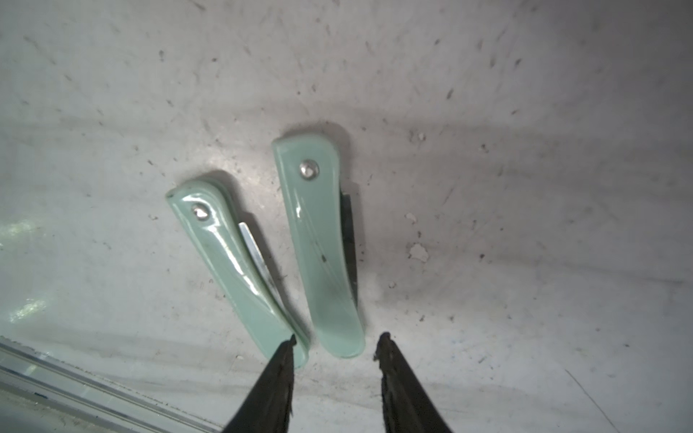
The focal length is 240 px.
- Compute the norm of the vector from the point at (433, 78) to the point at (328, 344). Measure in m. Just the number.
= 0.108
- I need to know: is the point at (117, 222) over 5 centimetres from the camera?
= Yes
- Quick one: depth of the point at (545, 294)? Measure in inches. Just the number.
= 4.0
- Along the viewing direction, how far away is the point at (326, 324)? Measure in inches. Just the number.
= 4.3
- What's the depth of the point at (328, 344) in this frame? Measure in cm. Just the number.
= 11.4
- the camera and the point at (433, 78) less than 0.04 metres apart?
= No
